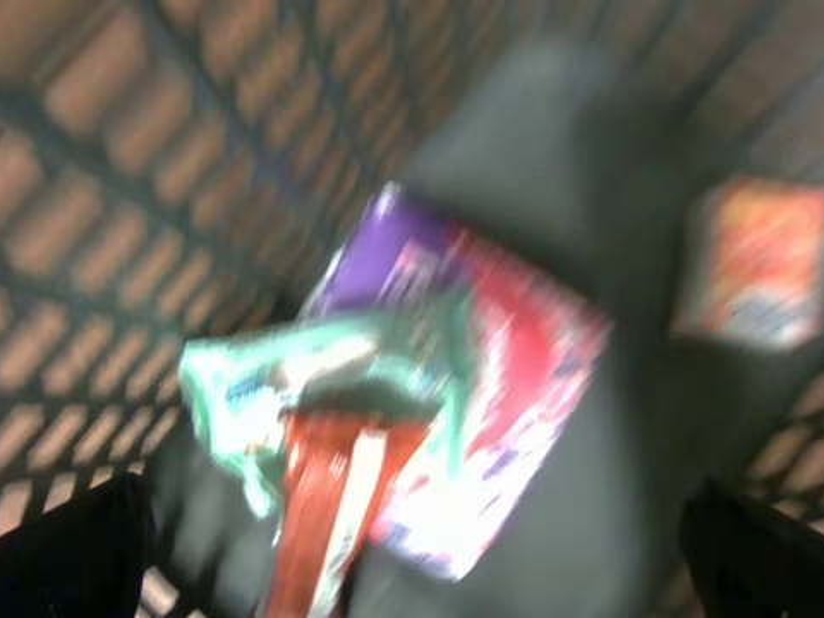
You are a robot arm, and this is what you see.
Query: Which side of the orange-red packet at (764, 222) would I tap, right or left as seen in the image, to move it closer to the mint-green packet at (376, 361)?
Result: right
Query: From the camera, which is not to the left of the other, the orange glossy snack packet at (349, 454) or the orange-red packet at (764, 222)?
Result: the orange-red packet
